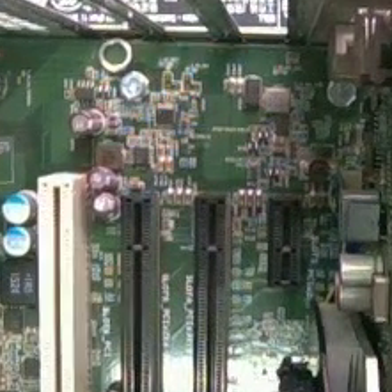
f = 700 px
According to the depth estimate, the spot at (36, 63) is 20 cm from the camera.
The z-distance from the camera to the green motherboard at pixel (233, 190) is 20 cm.
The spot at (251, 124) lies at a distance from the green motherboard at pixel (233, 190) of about 2 cm.
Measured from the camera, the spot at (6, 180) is 21 cm away.
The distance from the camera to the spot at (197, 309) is 21 cm.
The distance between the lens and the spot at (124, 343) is 21 cm.
